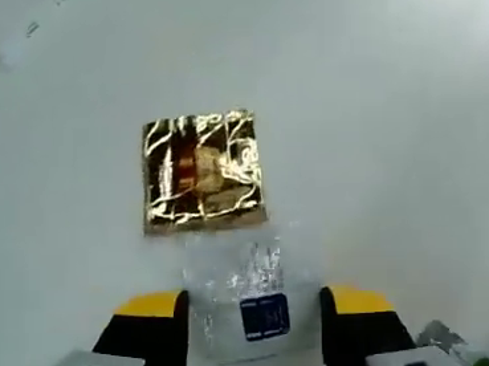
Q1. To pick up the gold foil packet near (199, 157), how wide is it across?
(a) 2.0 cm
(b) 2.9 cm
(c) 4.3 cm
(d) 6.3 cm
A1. (d) 6.3 cm

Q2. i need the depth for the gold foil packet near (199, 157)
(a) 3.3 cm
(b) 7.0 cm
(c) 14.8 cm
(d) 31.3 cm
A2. (c) 14.8 cm

